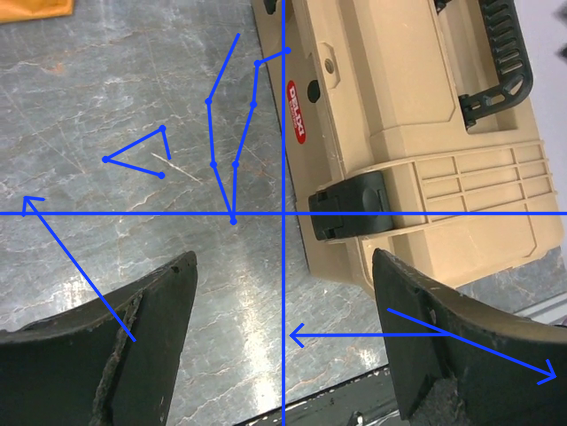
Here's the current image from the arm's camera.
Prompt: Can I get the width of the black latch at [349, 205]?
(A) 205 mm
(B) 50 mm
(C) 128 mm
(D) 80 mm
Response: B

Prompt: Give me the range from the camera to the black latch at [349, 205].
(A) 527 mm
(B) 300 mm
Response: B

